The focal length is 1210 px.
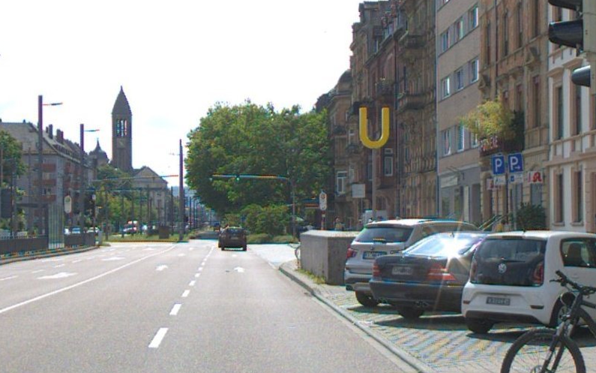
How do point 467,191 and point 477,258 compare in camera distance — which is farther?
point 467,191

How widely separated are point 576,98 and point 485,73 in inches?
591

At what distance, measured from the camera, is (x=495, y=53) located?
61548 mm

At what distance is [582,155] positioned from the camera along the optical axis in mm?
46244

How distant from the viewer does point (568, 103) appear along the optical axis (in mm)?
49115

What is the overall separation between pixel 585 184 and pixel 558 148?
4164mm

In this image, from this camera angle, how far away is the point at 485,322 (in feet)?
58.8

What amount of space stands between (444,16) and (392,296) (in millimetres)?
58053

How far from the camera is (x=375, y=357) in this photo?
14.3m

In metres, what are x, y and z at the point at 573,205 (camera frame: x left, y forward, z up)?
(-11.02, 48.57, -0.73)

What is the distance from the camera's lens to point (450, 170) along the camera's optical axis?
7406 centimetres

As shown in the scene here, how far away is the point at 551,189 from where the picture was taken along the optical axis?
5178cm

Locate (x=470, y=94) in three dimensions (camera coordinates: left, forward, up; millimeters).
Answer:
(-9666, 68125, 4910)

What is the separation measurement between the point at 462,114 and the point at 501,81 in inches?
402

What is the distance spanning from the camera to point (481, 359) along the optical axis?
1386 centimetres

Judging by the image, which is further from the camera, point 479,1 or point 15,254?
point 479,1

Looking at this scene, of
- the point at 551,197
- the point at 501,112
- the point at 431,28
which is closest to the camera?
the point at 551,197

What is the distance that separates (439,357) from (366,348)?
5.17 ft

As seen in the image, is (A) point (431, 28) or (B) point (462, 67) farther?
(A) point (431, 28)

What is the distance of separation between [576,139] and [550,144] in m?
3.38

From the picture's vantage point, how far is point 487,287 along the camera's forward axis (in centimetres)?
1729

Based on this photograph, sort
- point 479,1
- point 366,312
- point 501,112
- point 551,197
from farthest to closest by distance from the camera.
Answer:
point 479,1 > point 501,112 > point 551,197 > point 366,312

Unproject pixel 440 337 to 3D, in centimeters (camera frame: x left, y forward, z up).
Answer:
(-197, 1675, -199)
